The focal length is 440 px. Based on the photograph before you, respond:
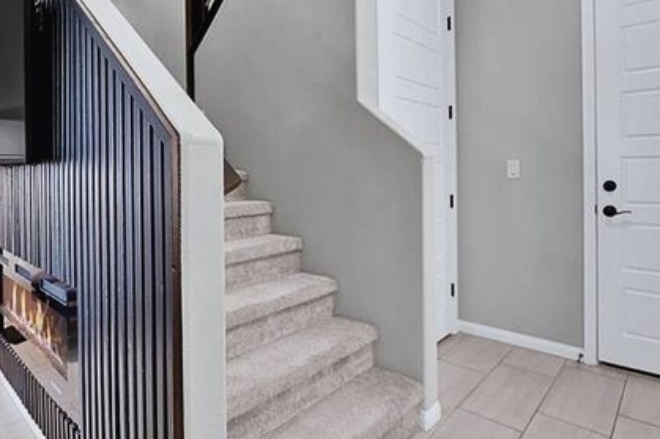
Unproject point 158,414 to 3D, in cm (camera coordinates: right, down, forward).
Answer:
(-40, 44, 107)

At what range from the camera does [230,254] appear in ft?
6.88

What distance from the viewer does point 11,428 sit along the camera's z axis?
2034 mm

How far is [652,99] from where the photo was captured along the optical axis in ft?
7.60

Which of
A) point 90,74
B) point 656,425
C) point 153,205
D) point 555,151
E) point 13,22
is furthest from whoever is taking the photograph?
point 555,151

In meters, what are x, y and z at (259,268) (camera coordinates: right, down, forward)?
(-0.35, 0.23, 2.25)

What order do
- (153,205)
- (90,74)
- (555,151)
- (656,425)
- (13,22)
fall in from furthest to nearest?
(555,151) → (656,425) → (13,22) → (90,74) → (153,205)

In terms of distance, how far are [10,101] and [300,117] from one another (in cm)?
130

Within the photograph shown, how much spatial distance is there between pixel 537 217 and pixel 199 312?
244 cm

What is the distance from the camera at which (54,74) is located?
153 cm

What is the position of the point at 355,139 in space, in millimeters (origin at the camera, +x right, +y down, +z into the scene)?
(128, -410, 2167)

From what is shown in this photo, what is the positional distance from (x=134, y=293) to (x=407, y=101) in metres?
2.01

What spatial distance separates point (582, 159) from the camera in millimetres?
2581

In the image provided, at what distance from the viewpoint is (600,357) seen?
264cm

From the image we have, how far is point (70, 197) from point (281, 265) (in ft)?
3.71

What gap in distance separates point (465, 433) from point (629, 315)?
50.5 inches

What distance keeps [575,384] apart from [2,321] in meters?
3.04

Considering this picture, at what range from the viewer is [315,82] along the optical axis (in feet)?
7.55

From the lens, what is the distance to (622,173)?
97.0 inches

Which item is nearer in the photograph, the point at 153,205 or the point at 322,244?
the point at 153,205

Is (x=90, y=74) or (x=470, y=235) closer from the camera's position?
(x=90, y=74)

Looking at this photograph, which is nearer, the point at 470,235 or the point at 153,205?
the point at 153,205

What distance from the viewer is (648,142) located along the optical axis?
2361 millimetres
